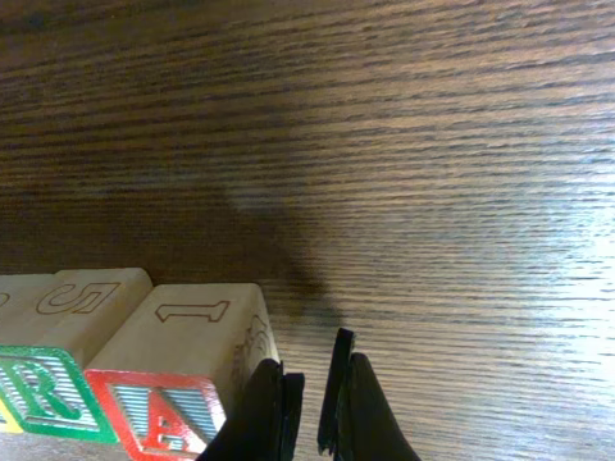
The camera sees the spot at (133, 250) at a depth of 4.2 in.
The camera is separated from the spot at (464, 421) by 4.3 in.
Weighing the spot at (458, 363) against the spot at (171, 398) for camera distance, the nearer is the spot at (171, 398).
